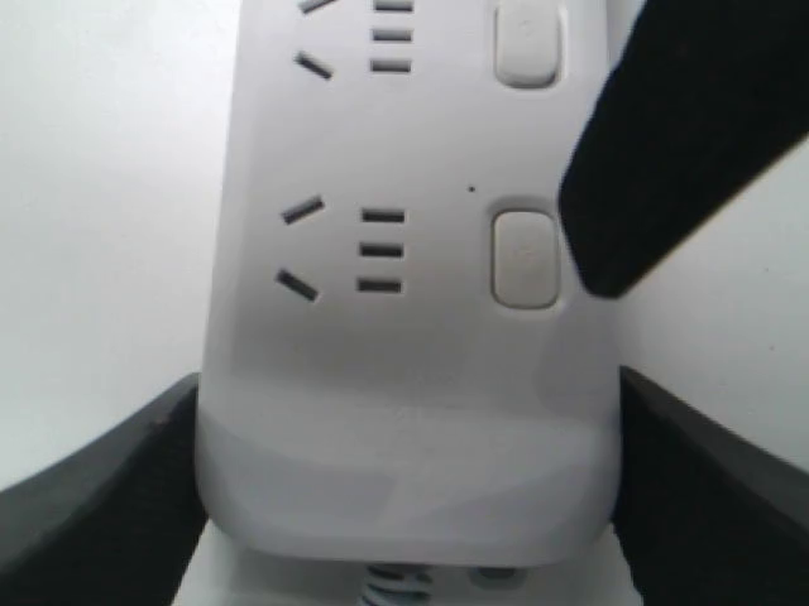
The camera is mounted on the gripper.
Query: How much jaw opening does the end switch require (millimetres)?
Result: 11
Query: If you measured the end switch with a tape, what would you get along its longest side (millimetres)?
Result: 17
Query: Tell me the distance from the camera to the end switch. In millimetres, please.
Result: 103
